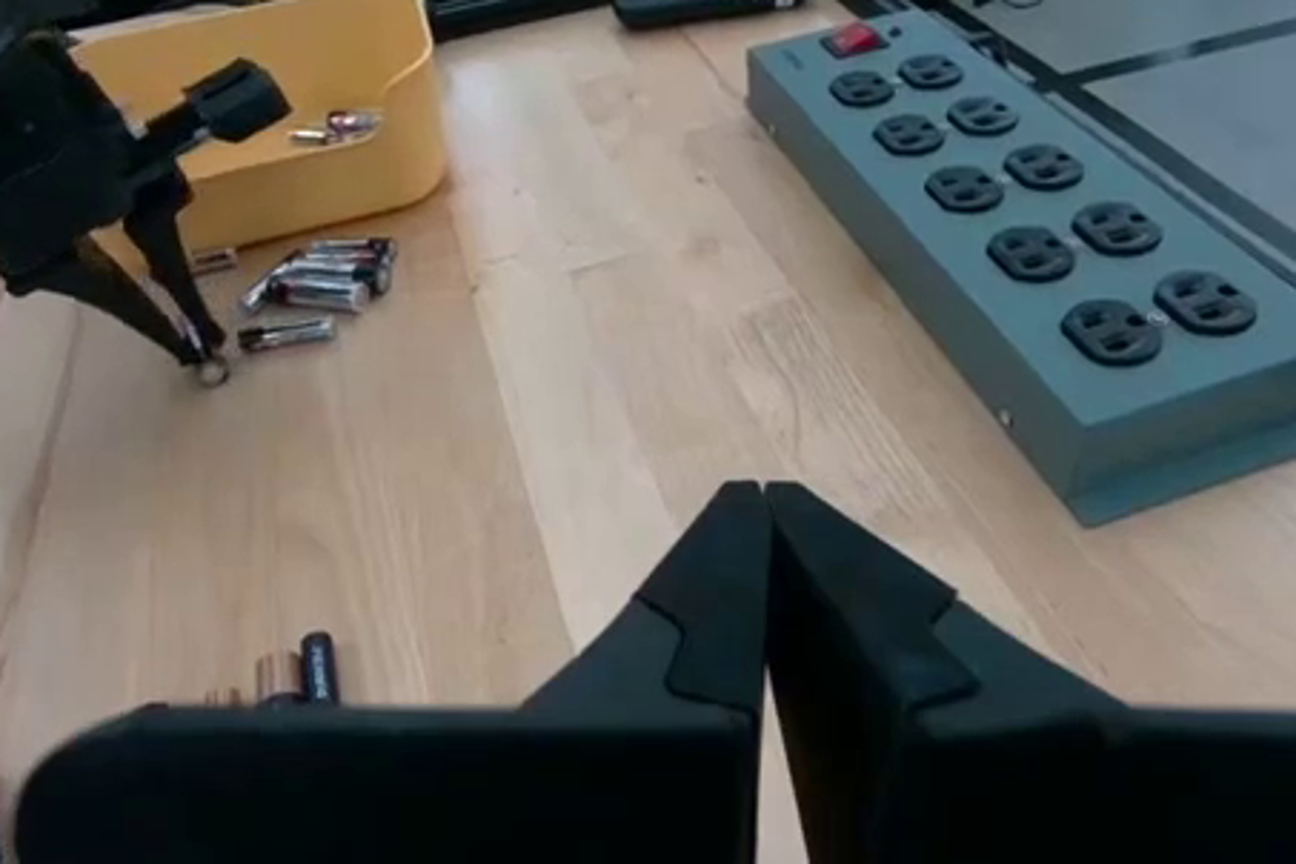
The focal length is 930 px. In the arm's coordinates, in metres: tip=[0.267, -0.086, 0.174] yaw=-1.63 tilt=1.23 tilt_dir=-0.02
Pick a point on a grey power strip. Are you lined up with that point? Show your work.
Grey power strip: pixel (1151, 361)
Going straight down, the gripper lands: below the image
Error right in the image ≈ 0.135 m
Error up in the image ≈ 0.166 m
Image right, in the arm's axes = (cos(yaw), sin(yaw)) = (cos(-1.63), sin(-1.63)) = (-0.059, -0.998)
Image up, in the arm's axes = (-sin(yaw), cos(yaw)) = (0.998, -0.059)
Move = error right · image right + error up · image up = 0.135 · (-0.059, -0.998) + 0.166 · (0.998, -0.059) = (0.158, -0.145) m
New position = tip + move = (0.267, -0.086) + (0.158, -0.145) = (0.425, -0.231) m
Length of the move = √(0.158² + (-0.145)²) = 0.214 m
Lined up (within 0.02 m)? 0.214 ≥ 0.02, so no
